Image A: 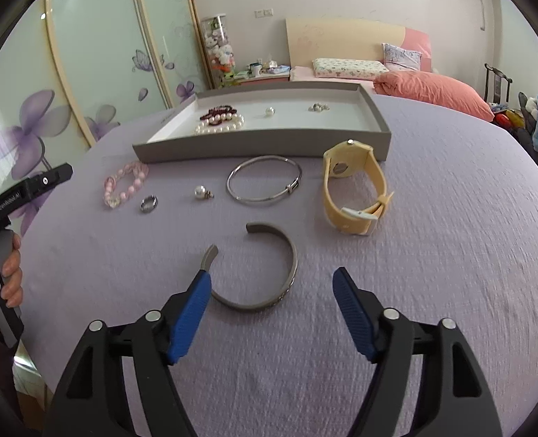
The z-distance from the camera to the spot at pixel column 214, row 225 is 18 cm.
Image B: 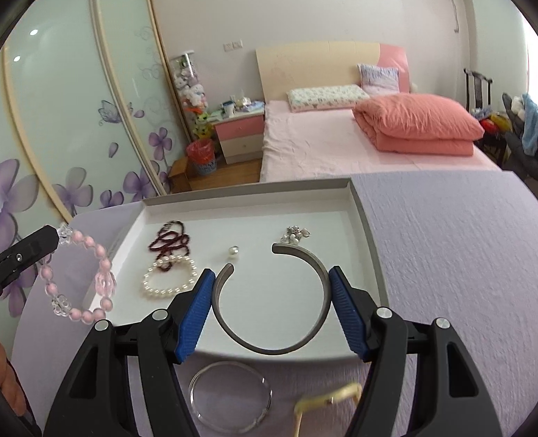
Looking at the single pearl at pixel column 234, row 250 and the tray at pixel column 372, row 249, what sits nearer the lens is the tray.
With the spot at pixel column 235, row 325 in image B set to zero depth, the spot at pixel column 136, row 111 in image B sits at 106 cm.
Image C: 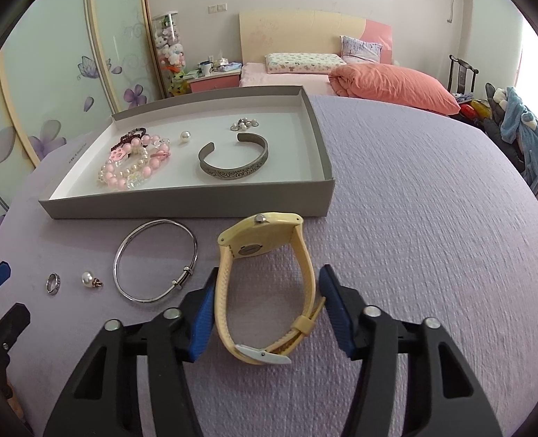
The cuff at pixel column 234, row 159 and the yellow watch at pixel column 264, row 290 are 13 cm apart.
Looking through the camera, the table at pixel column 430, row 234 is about 14 cm away.
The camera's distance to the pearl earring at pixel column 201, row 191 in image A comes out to 19 cm.
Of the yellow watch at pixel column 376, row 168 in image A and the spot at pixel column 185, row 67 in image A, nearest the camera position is the yellow watch at pixel column 376, row 168 in image A.
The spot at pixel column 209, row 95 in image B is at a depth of 182 cm.
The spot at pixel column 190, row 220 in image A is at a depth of 18 cm.
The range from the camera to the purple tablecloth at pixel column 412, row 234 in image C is 14 cm.
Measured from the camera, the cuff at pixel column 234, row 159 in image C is 20 cm away.
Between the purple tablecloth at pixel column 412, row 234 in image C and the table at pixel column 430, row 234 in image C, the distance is 2 cm.
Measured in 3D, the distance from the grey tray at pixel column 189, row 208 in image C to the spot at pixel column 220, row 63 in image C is 198 cm.
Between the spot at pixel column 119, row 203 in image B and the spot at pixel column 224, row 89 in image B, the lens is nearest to the spot at pixel column 119, row 203 in image B.
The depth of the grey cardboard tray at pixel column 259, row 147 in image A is 22 cm.
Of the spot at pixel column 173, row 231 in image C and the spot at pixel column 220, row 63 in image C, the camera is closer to the spot at pixel column 173, row 231 in image C.
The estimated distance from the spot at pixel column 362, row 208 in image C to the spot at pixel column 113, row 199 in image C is 20 cm.
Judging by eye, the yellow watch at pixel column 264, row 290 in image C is 12 cm from the camera.
